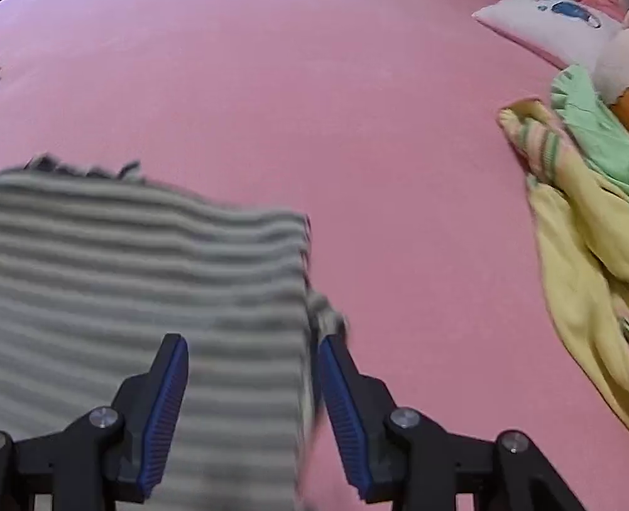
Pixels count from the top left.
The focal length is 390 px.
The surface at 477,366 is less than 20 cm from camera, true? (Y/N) N.
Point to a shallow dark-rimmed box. I don't see a shallow dark-rimmed box.
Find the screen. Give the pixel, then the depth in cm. The camera can't see the screen from here.
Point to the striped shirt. 63,276
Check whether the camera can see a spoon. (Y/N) N.
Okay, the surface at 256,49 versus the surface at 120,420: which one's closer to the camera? The surface at 120,420.
